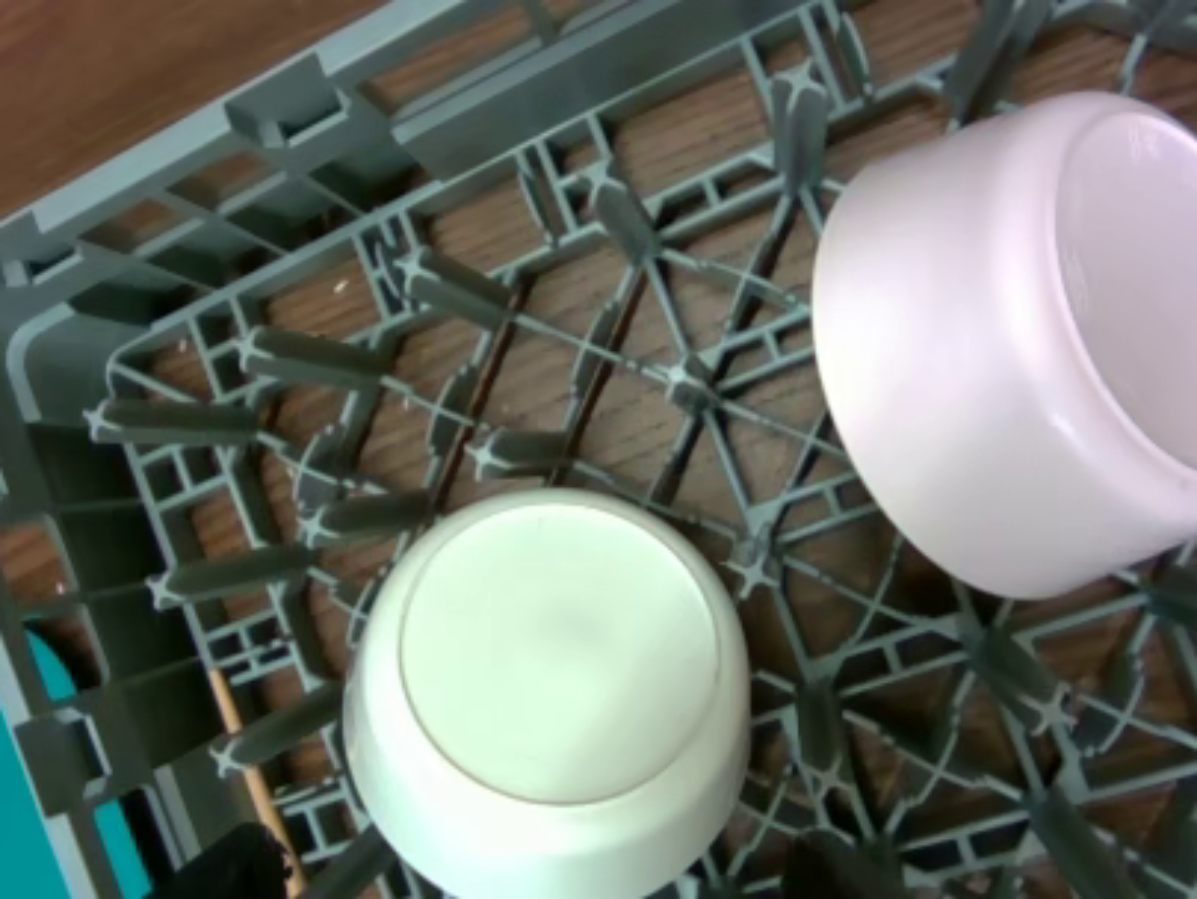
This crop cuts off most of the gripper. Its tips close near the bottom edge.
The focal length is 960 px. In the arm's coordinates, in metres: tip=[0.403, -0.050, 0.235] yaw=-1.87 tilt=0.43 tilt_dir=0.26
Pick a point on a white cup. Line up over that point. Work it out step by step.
White cup: at (1059, 329)
Going straight down, the gripper lands at: (674, 624)
Gap right in the picture ~ 0.077 m
Gap up in the picture ~ 0.067 m
Picture right, in the arm's axes = (cos(yaw), sin(yaw)) = (cos(-1.87), sin(-1.87)) = (-0.295, -0.956)
Picture up, in the arm's axes = (-sin(yaw), cos(yaw)) = (0.956, -0.295)
Move = gap right * picture right + gap up * picture up = 0.077 * (-0.295, -0.956) + 0.067 * (0.956, -0.295) = (0.041, -0.093) m
New position = tip + move = (0.403, -0.050) + (0.041, -0.093) = (0.444, -0.143) m
Distance to move = sqrt(0.041**2 + (-0.093)**2) = 0.102 m
Lined up before the move (within 0.02 m)? 0.102 >= 0.02, so no
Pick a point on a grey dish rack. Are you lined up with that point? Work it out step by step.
Grey dish rack: at (509, 353)
Going straight down, the gripper lands at: (674, 624)
Gap right in the picture ~ -0.065 m
Gap up in the picture ~ 0.078 m
Picture right, in the arm's axes = (cos(yaw), sin(yaw)) = (cos(-1.87), sin(-1.87)) = (-0.295, -0.956)
Picture up, in the arm's axes = (-sin(yaw), cos(yaw)) = (0.956, -0.295)
Move = gap right * picture right + gap up * picture up = -0.065 * (-0.295, -0.956) + 0.078 * (0.956, -0.295) = (0.094, 0.039) m
New position = tip + move = (0.403, -0.050) + (0.094, 0.039) = (0.497, -0.011) m
Distance to move = sqrt(0.094**2 + 0.039**2) = 0.102 m
Lined up (within 0.02 m)? 0.102 >= 0.02, so no
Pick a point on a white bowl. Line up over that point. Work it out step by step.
White bowl: at (548, 684)
Going straight down, the gripper lands at: (674, 624)
Gap right in the picture ~ -0.029 m
Gap up in the picture ~ -0.014 m
Picture right, in the arm's axes = (cos(yaw), sin(yaw)) = (cos(-1.87), sin(-1.87)) = (-0.295, -0.956)
Picture up, in the arm's axes = (-sin(yaw), cos(yaw)) = (0.956, -0.295)
Move = gap right * picture right + gap up * picture up = -0.029 * (-0.295, -0.956) + (-0.014) * (0.956, -0.295) = (-0.005, 0.032) m
New position = tip + move = (0.403, -0.050) + (-0.005, 0.032) = (0.398, -0.018) m
Distance to move = sqrt((-0.005)**2 + 0.032**2) = 0.032 m
Lined up before the move (within 0.02 m)? 0.032 >= 0.02, so no
